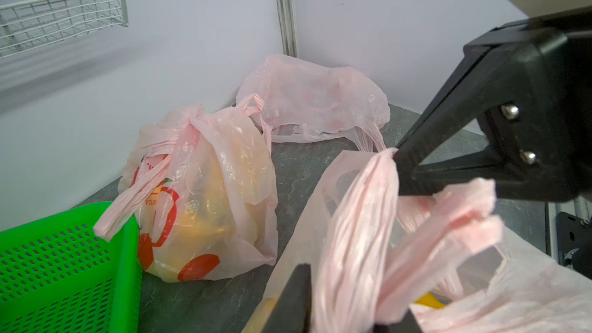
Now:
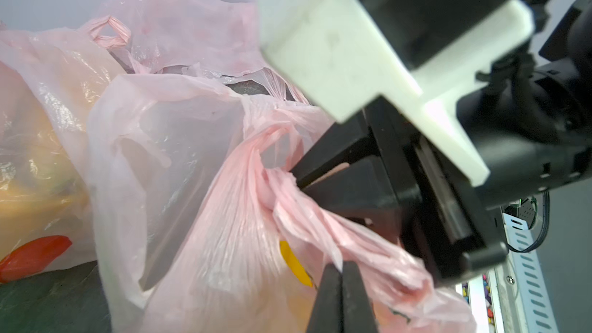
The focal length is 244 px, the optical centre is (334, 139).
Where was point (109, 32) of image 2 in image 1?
[252, 104]
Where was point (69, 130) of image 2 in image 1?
[231, 182]
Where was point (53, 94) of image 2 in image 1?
[226, 158]
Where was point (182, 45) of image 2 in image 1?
[293, 107]
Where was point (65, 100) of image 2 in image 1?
[231, 162]
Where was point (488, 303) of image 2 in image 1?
out of view
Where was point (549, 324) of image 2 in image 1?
out of view
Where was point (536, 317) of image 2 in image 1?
out of view
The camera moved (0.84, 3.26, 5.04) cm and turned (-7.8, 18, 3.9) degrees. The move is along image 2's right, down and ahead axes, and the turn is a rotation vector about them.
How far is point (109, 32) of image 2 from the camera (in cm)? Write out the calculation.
Match in image 1: (252, 104)
Lens distortion: small, but non-square pixels can throw off triangulation
Depth ≈ 33.8 cm
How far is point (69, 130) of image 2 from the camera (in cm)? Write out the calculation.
Match in image 1: (231, 182)
Lens distortion: small
With the camera's turn undone = (231, 182) rotated by (7.8, -18, -3.9) degrees = (129, 165)
Disparity in x = 129 - 69 = 60 px
Pixels from centre = 129 - 334 = -205 px
Depth = (focal length * move right - pixels from centre * move ahead) / disparity = (244 * 0.84 - (-205) * 5.04) / 60 = (204.96 - (-1033.2)) / 60 = 1238.16 / 60 = 20.6 cm
